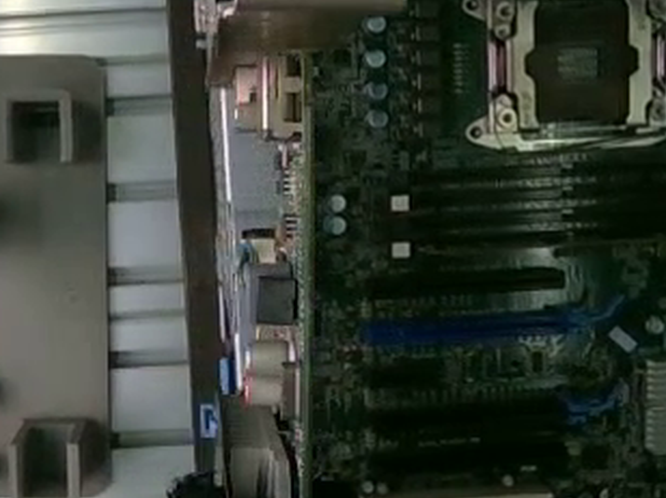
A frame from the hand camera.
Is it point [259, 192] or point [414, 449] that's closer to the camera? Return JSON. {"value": "point [259, 192]"}
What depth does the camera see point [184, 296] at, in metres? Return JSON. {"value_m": 0.396}
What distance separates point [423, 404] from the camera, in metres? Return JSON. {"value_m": 0.400}
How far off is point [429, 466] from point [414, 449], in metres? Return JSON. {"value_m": 0.011}
